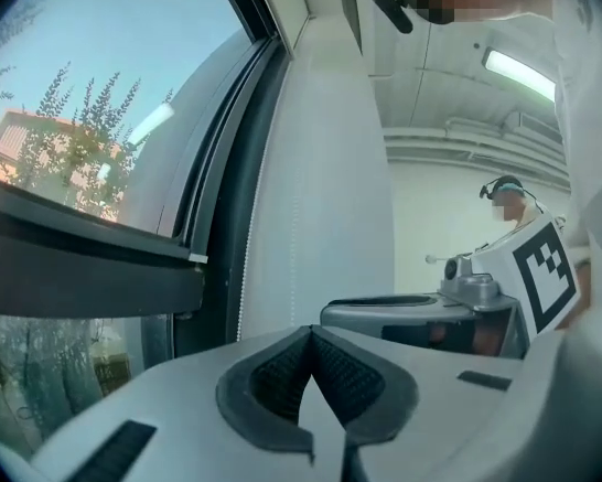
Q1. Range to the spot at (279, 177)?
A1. 11.2 inches.

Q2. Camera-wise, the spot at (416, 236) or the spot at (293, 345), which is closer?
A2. The spot at (293, 345).

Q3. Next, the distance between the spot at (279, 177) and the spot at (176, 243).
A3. 7.6 inches.

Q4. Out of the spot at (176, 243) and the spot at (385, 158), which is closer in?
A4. The spot at (176, 243).

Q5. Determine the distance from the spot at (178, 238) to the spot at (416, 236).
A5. 72.7 inches.

